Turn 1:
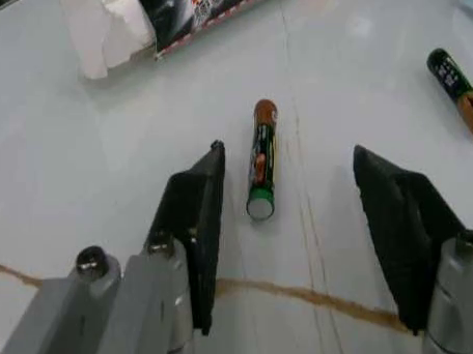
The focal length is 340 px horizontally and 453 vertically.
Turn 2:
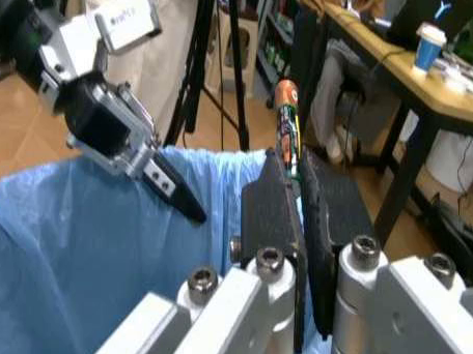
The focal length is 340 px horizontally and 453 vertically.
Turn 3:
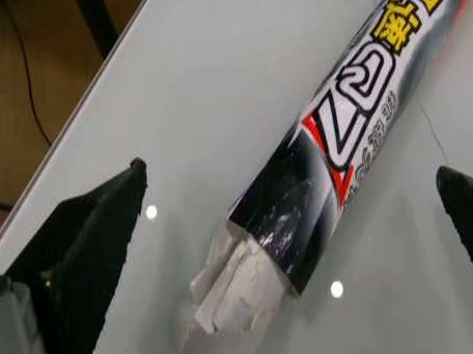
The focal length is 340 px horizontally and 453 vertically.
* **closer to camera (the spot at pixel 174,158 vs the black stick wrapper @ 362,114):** the black stick wrapper @ 362,114
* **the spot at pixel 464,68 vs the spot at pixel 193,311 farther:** the spot at pixel 464,68
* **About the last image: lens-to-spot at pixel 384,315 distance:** 111 mm
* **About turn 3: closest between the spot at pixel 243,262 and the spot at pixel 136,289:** the spot at pixel 243,262
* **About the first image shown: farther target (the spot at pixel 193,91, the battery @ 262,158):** the spot at pixel 193,91
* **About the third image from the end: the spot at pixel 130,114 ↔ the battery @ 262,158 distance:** 68 mm
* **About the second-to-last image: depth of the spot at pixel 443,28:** 1473 mm
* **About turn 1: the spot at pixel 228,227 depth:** 122 mm
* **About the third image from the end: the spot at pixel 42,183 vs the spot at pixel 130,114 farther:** the spot at pixel 130,114
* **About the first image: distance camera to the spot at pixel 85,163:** 140 mm
